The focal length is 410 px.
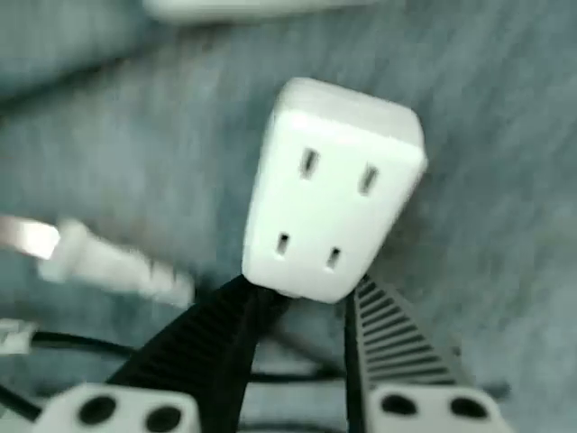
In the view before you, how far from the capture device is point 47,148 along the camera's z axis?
8.9cm

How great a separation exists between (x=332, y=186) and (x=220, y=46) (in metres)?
0.035

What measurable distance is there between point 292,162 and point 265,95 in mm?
16

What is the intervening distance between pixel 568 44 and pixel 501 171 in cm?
3.0

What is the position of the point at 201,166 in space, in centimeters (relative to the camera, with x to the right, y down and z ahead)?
(-2.0, -1.1, 9.4)

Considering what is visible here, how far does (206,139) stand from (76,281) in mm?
56

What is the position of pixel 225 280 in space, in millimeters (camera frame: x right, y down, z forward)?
(-17, 18, 114)

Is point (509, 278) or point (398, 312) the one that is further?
point (509, 278)

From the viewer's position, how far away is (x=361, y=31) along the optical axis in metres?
0.080

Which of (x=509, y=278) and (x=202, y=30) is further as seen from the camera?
(x=509, y=278)

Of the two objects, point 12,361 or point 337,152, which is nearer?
point 337,152

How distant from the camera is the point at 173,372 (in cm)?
8.6

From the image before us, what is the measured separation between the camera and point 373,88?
87 millimetres

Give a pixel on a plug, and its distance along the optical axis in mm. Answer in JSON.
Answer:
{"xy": [100, 262], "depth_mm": 107}

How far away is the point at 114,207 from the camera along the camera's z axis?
3.88 inches

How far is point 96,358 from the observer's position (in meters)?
0.129

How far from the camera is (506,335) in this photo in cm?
13.8

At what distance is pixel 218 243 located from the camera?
107 mm
